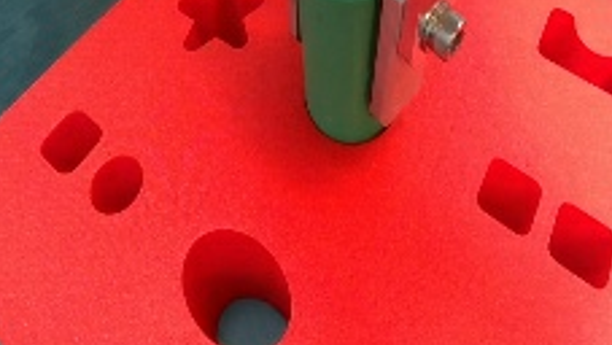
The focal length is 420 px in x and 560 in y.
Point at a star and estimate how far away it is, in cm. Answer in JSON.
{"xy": [219, 14], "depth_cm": 19.7}
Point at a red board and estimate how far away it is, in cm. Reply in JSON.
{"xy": [500, 262], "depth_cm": 13.3}
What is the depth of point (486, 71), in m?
0.167
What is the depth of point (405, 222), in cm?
13.9
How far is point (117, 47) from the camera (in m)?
0.173
